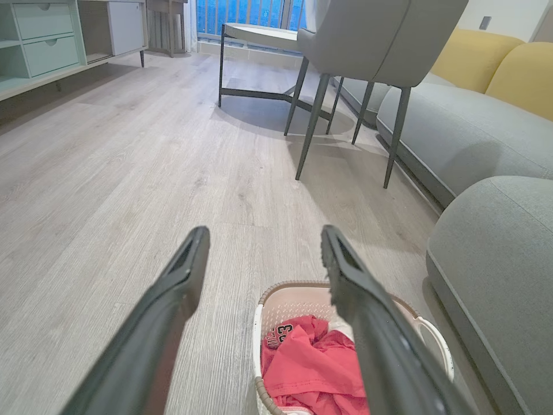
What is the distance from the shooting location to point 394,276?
2.603 ft

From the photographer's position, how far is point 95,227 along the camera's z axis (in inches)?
30.67

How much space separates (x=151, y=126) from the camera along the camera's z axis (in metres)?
1.372

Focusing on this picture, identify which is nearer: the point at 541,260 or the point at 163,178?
the point at 541,260

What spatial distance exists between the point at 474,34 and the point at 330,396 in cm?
242.6

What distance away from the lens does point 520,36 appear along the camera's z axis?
1.905 m

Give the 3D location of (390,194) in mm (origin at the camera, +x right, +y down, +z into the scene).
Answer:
(474, -55, 1170)

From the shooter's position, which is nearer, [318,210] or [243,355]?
[243,355]

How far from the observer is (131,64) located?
2.316 metres

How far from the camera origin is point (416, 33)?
0.853 metres

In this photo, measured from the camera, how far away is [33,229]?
739mm

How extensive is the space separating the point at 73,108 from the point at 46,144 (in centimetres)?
44.1

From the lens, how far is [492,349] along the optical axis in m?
0.501

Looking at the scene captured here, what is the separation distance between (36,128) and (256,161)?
0.992 meters

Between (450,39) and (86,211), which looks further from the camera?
(450,39)

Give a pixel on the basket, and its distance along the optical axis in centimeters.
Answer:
(290, 304), 55.1 centimeters

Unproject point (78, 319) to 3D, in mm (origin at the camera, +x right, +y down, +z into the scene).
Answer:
(-405, 230, 566)

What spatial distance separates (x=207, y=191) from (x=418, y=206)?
826mm
